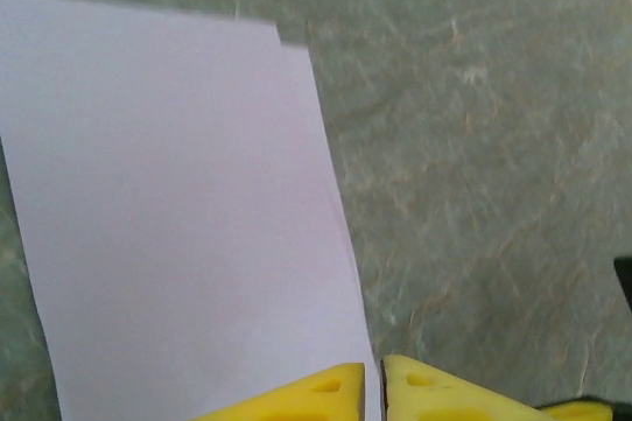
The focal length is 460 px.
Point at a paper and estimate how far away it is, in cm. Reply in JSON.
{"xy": [188, 246], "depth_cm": 13.7}
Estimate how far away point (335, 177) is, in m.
0.179
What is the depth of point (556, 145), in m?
0.310
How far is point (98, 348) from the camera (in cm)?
11.7
